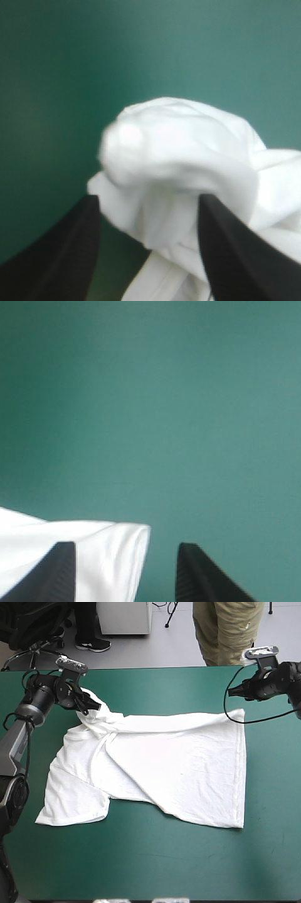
<question>relative position of the bare teal-green cover at x=246, y=416 wrt fingertips in gripper coords</question>
<answer>9.0 cm right; 0.9 cm up; 17.6 cm forward</answer>
